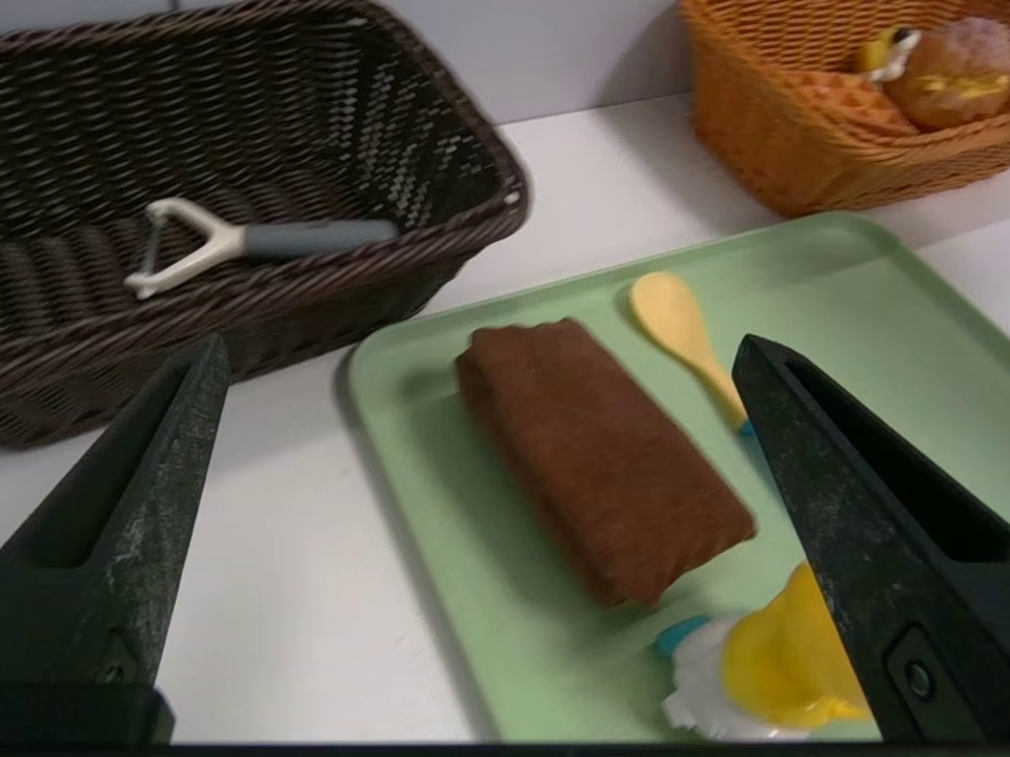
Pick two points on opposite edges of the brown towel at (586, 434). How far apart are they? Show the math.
Actual span ≈ 12.4 cm
Edge pixels: (511, 327), (683, 572)
Span in pixels = sqrt((683 - 511)^2 + (572 - 327)^2) = 299 px
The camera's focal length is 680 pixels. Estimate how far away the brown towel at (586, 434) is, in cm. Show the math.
Depth = focal length * actual span / span in pixels = 680 * 12.4 / 299 = 28.2 cm
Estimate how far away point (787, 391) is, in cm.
10.2
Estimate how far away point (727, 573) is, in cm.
31.3
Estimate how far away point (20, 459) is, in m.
0.314
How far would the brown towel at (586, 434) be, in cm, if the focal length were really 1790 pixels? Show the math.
Depth = focal length * actual span / span in pixels = 1790 * 12.4 / 299 = 74.2 cm
